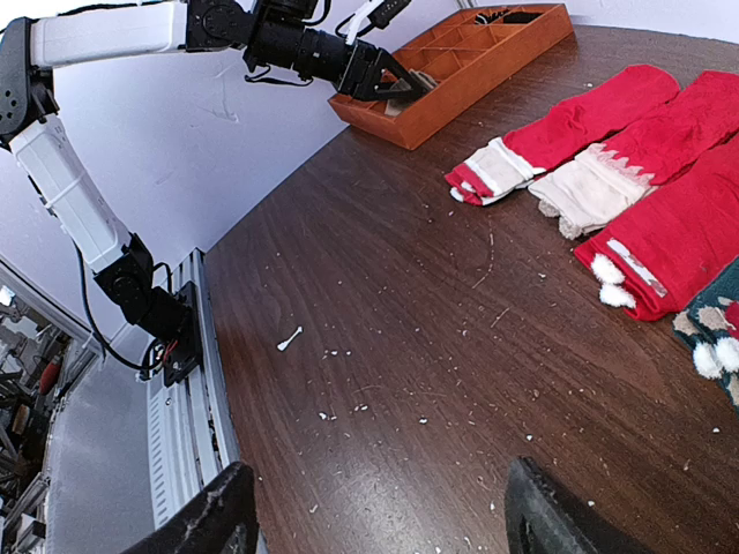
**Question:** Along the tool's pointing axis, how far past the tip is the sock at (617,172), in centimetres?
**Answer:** around 21.1 cm

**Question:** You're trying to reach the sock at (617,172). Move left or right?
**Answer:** right

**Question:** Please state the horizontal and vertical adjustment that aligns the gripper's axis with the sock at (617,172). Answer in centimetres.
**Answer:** 19.0 cm right / 5.7 cm up

